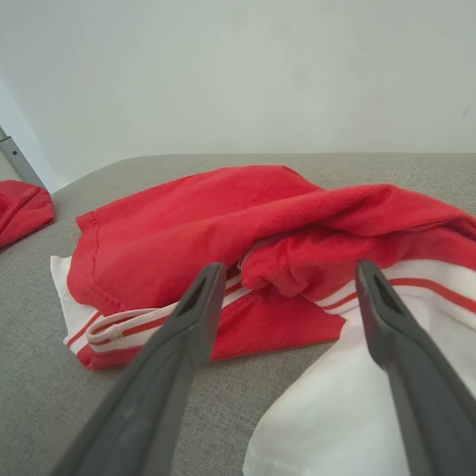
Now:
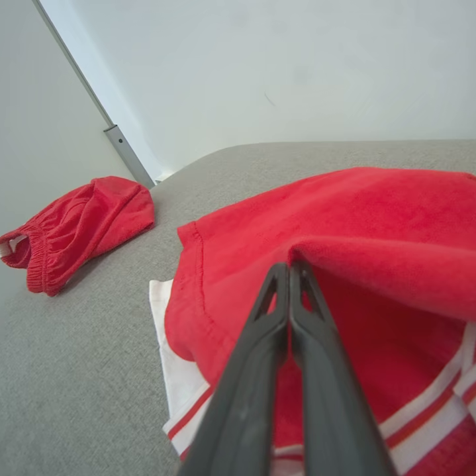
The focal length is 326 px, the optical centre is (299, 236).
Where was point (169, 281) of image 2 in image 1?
[68, 257]
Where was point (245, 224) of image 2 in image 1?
[138, 211]
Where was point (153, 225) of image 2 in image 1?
[53, 220]
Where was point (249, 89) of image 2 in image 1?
[152, 108]
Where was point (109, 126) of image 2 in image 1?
[2, 137]
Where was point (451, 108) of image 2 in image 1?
[319, 131]
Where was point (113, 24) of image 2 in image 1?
[11, 38]
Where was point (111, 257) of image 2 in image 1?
[11, 249]
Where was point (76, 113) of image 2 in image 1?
out of view
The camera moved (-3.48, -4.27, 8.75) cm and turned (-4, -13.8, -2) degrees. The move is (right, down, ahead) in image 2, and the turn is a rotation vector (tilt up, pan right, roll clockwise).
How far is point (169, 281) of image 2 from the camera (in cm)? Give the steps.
Match in image 1: (68, 257)
Lens distortion: small
With the camera's turn undone = (68, 257) rotated by (4, 13.8, 2) degrees = (171, 227)
Parallax in y = 227 - 281 = -54 px
Pixels from centre = 227 - 236 = -9 px
Depth = (focal length * move down - pixels from centre * move ahead) / parallax = (326 * (-4.27) - (-9) * 8.75) / (-54) = (-1392.02 - (-78.75)) / (-54) = -1313.27 / (-54) = 24.3 cm
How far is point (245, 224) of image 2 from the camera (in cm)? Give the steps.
Match in image 1: (138, 211)
Lens distortion: small
With the camera's turn undone = (138, 211) rotated by (4, 13.8, 2) degrees = (227, 187)
Parallax in y = 187 - 224 = -37 px
Pixels from centre = 187 - 236 = -49 px
Depth = (focal length * move down - pixels from centre * move ahead) / parallax = (326 * (-4.27) - (-49) * 8.75) / (-37) = (-1392.02 - (-428.75)) / (-37) = -963.27 / (-37) = 26.0 cm
